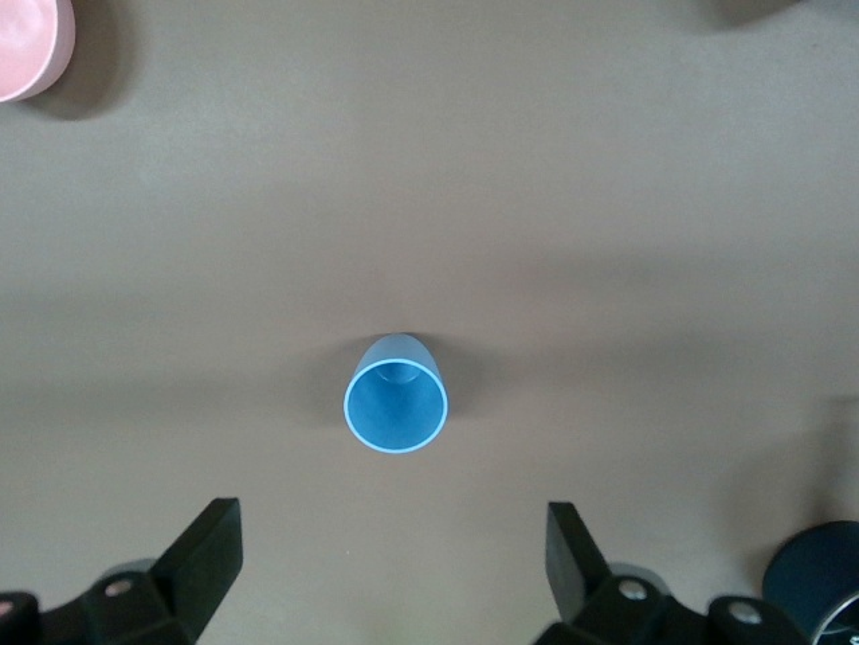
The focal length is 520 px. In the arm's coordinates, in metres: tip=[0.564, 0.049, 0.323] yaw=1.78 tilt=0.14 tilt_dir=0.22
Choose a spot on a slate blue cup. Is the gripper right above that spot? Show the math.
Slate blue cup: pixel (397, 398)
Going straight down, the gripper lands at: (416, 299)
Offset right in the picture ~ -0.019 m
Offset up in the picture ~ -0.089 m
Picture right, in the arm's axes = (cos(yaw), sin(yaw)) = (cos(1.78), sin(1.78)) = (-0.208, 0.978)
Picture up, in the arm's axes = (-sin(yaw), cos(yaw)) = (-0.978, -0.208)
Move = offset right * picture right + offset up * picture up = -0.019 * (-0.208, 0.978) + (-0.089) * (-0.978, -0.208) = (0.091, 0.000) m
New position = tip + move = (0.564, 0.049) + (0.091, 0.000) = (0.655, 0.049) m
Length of the move = sqrt(0.091**2 + 0.000**2) = 0.091 m
Lined up (within 0.02 m)? 0.091 >= 0.02, so no
